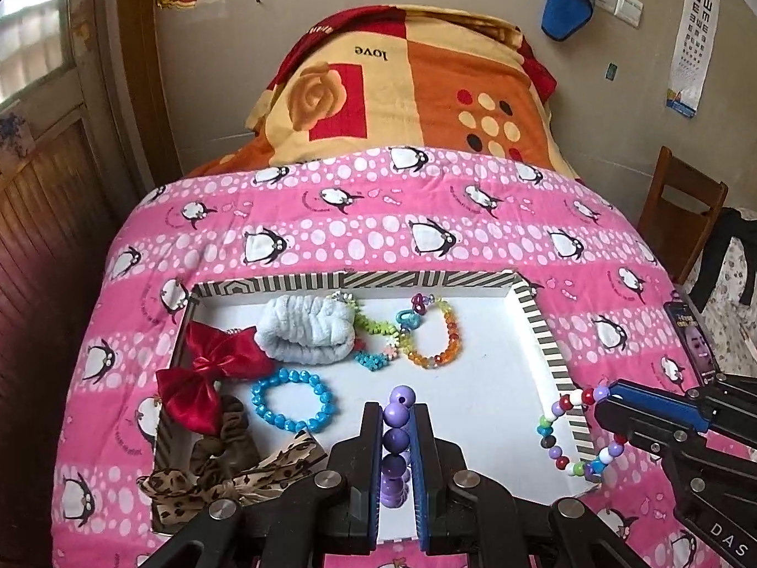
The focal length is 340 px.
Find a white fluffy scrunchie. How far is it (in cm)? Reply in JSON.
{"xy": [309, 332], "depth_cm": 27.0}
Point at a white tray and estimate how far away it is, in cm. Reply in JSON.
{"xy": [541, 332], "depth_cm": 30.3}
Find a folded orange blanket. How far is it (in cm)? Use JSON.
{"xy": [414, 100], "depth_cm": 44.8}
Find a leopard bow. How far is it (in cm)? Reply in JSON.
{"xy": [176, 488], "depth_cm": 16.7}
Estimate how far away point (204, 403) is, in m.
0.223
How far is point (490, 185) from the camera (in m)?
0.440
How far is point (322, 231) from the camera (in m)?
0.371
